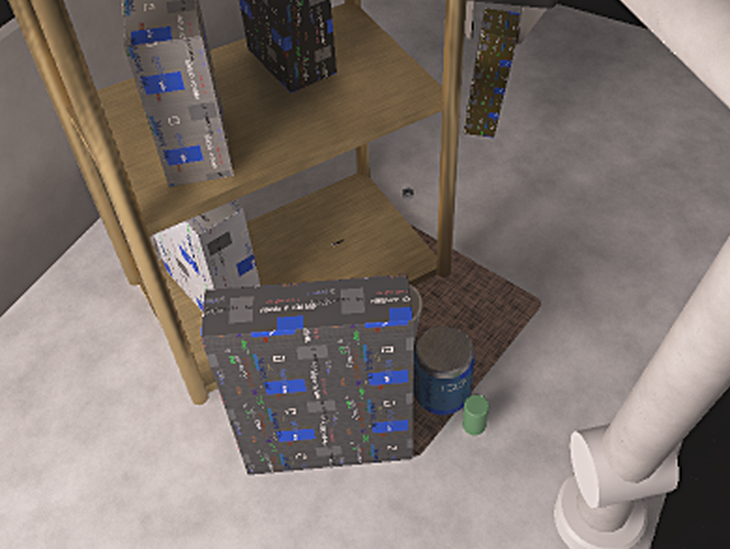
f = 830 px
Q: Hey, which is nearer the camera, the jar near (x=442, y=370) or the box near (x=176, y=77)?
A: The box.
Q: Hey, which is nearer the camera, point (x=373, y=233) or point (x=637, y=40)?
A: Point (x=373, y=233).
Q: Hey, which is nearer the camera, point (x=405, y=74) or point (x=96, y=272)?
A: Point (x=405, y=74).
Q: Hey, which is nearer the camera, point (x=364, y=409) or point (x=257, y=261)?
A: Point (x=364, y=409).
